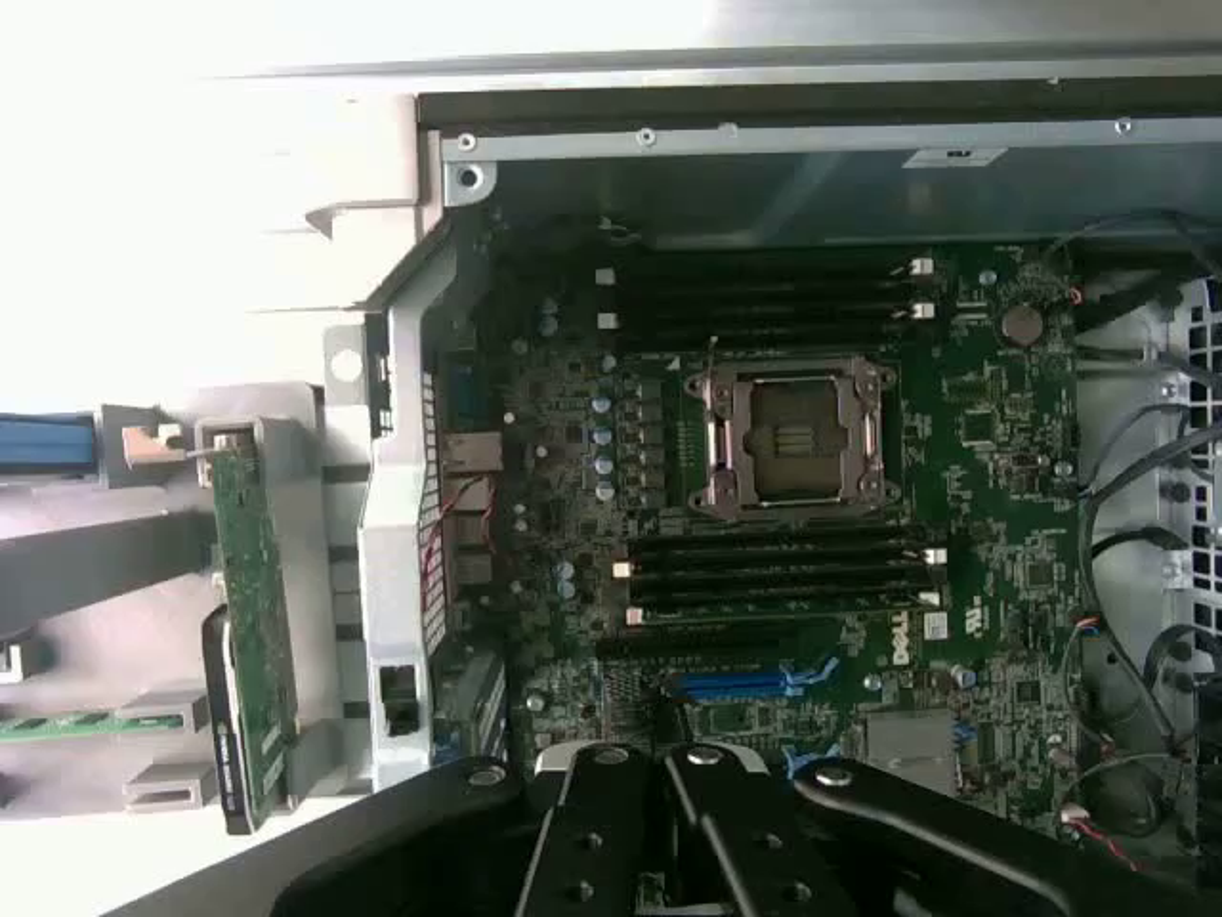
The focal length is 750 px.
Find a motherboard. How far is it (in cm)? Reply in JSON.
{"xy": [774, 526], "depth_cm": 36.0}
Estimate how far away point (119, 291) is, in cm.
36.9
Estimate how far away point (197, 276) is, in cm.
37.0
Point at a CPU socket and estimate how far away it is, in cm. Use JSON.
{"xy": [795, 425], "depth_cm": 36.0}
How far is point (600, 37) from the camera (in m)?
0.373
